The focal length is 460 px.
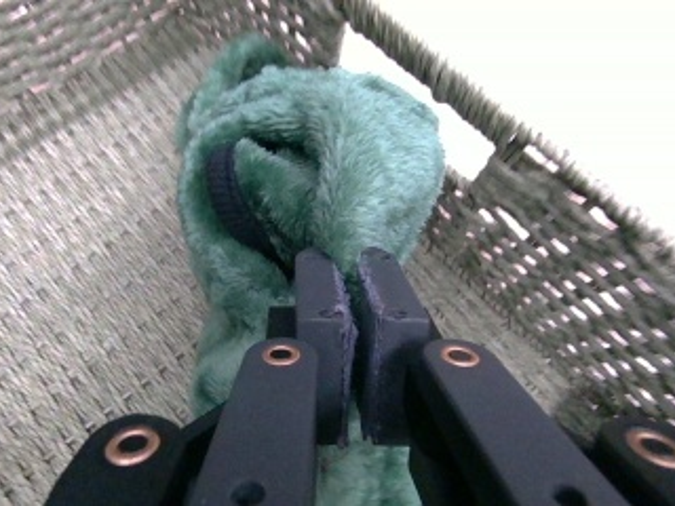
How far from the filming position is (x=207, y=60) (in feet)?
0.957

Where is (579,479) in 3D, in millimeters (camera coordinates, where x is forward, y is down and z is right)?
(51, 24, 26)

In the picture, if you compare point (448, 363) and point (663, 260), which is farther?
point (663, 260)

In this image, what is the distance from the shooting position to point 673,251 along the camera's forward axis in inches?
5.51

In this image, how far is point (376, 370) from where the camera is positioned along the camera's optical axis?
82mm

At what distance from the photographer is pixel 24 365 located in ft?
0.721

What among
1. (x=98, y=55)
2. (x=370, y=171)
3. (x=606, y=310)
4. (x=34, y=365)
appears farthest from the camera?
(x=98, y=55)

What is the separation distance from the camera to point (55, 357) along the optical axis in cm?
22.1

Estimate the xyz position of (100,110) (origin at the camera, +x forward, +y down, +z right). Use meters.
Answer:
(0.273, -0.089, -0.148)

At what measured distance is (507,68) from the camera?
314 millimetres

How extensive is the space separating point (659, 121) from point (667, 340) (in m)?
0.201

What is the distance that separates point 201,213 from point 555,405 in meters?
0.201

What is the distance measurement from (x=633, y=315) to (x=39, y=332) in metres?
0.268

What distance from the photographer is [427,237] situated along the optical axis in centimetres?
26.1

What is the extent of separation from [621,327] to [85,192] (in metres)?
0.272

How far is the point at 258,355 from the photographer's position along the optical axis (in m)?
0.072

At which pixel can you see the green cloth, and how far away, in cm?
(319, 199), 12.4 cm

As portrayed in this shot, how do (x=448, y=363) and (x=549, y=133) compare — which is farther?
(x=549, y=133)
